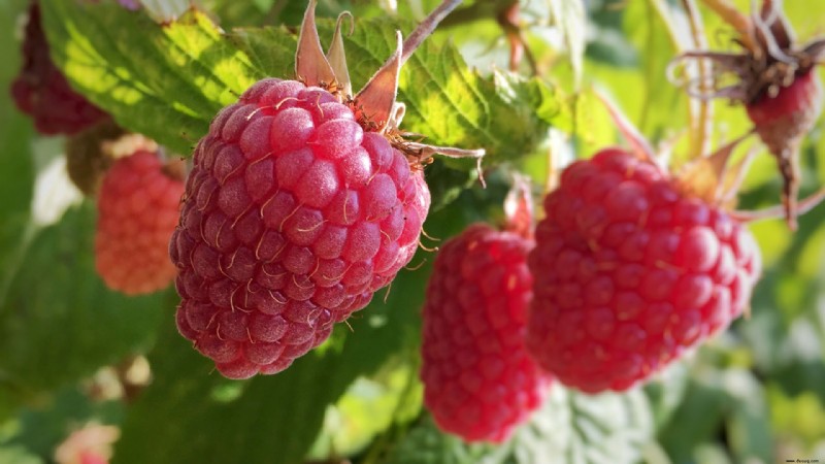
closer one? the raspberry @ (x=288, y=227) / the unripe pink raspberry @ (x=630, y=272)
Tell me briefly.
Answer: The raspberry, I think.
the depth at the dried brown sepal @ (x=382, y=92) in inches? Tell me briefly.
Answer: 4.5 in, roughly.
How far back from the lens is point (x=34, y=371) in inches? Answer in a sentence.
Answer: It's roughly 7.9 in from the lens.
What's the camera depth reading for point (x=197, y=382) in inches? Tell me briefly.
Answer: Approximately 6.2 in.
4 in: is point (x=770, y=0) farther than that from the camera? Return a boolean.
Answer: True
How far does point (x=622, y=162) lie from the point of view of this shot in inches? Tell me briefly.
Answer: Roughly 5.9 in from the viewpoint.
